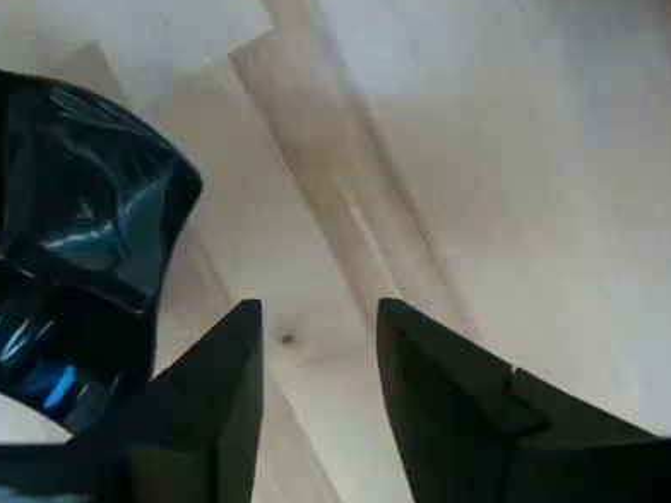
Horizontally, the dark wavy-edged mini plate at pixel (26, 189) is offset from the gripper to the left.
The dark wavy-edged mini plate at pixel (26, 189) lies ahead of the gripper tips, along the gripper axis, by 2 centimeters.
